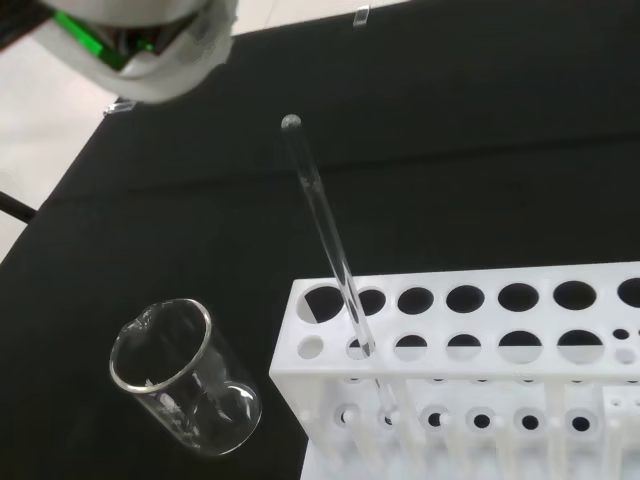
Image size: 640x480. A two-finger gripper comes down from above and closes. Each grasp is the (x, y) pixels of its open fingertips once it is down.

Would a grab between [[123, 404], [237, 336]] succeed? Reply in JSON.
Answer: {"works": true}

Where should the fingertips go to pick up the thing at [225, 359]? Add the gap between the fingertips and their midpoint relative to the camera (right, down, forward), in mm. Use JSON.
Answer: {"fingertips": [[121, 415], [235, 322]], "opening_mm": 90, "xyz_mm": [-93, 82, 398]}

